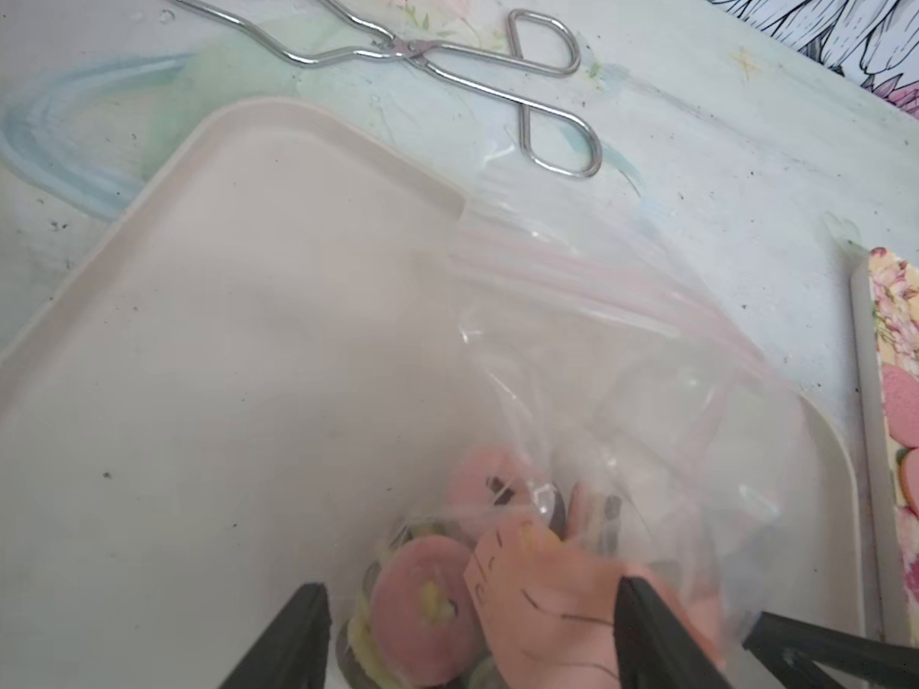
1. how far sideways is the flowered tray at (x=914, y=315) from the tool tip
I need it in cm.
right: 27.8 cm
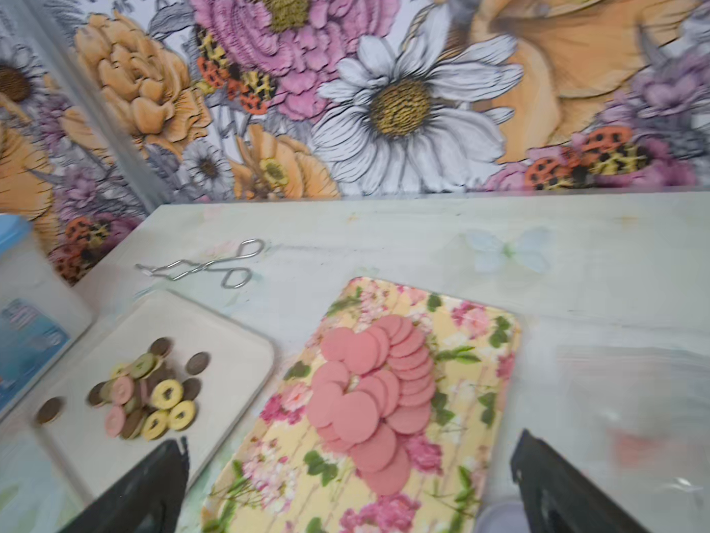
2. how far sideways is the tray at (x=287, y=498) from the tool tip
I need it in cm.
left: 5.8 cm
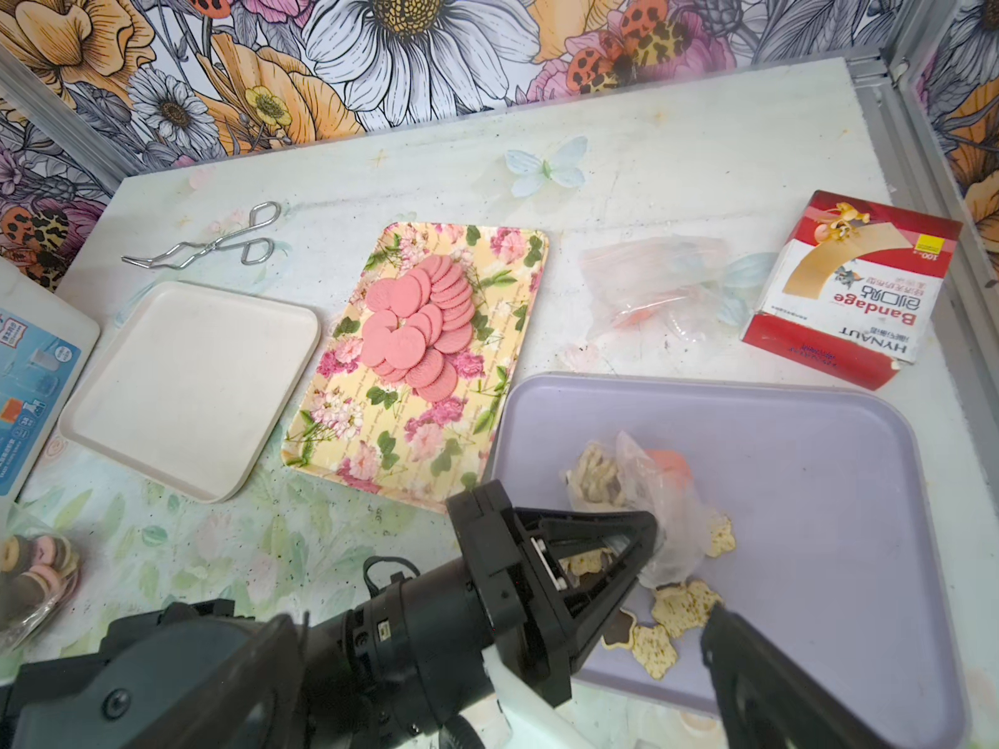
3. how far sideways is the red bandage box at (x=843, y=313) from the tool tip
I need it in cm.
right: 25.5 cm
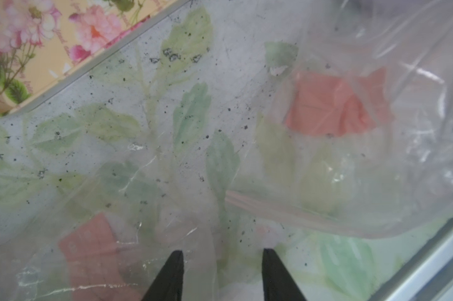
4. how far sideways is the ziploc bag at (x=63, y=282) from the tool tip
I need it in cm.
left: 10.5 cm
